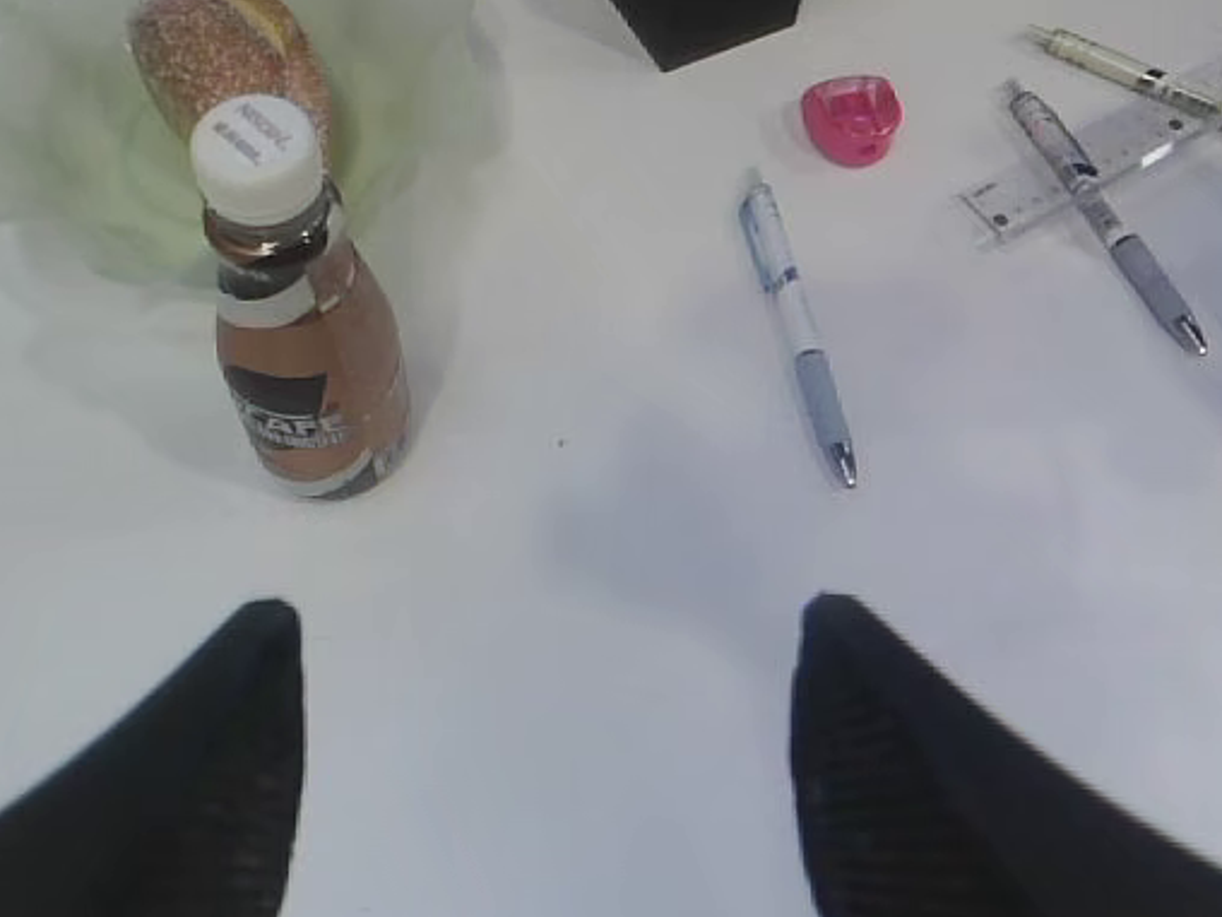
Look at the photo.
To push the bottle at (309, 338) toward the pink sharpener, which side of the bottle at (309, 338) does my hand go on, right or left, from the camera's view? -> Left.
To increase the gap between the pink sharpener and the bottle at (309, 338) by moving only the pink sharpener, do I sweep it left or right in the image? -> Right.
Does the pink sharpener fall short of being as close to the camera as the bottle at (309, 338)? -> Yes.
